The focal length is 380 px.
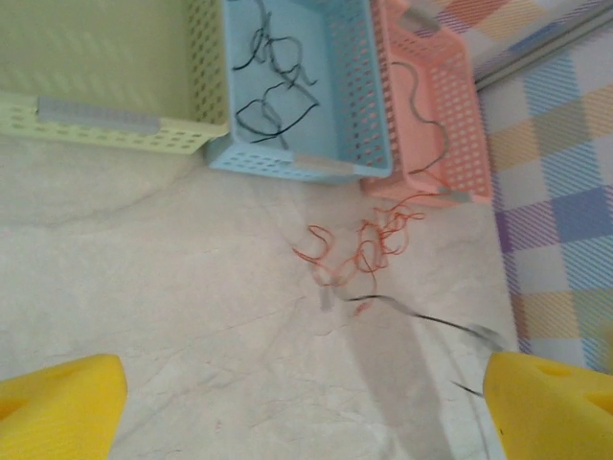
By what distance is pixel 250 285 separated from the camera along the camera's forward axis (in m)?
0.40

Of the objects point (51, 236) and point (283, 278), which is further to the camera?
point (283, 278)

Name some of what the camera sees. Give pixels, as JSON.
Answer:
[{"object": "black cable", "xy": [431, 318]}]

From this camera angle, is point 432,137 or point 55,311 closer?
point 55,311

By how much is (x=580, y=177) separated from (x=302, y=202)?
0.56 m

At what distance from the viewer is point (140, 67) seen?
0.38 m

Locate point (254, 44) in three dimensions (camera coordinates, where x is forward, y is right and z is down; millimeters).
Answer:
(466, -58, -233)

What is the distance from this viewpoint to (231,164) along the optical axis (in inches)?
15.30

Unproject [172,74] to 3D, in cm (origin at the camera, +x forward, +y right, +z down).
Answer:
(39.5, -13.5, -16.6)

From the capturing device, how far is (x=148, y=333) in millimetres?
334

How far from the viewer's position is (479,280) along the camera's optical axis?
65.9 cm

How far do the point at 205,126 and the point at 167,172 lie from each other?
0.277 feet

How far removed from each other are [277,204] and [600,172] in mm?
609

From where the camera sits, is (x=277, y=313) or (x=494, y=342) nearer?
(x=277, y=313)

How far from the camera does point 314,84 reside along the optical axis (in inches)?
20.29

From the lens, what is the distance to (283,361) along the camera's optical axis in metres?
0.40

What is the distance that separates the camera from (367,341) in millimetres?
478

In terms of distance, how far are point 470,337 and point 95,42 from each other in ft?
2.10
